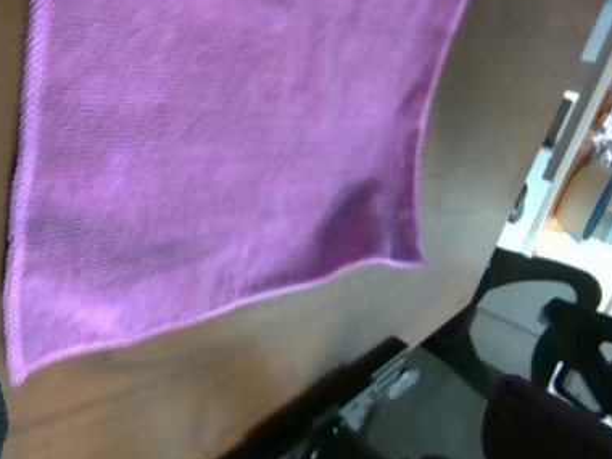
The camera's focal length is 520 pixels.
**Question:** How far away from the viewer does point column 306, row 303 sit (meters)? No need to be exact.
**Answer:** approximately 0.42 meters

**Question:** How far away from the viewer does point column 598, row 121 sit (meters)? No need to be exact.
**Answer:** approximately 1.14 meters

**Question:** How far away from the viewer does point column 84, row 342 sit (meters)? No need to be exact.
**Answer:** approximately 0.23 meters

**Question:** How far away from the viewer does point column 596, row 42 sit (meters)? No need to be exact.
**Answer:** approximately 1.07 meters

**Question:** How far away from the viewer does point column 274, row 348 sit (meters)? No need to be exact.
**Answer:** approximately 0.41 meters

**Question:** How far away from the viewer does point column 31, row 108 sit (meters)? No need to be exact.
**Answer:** approximately 0.16 meters

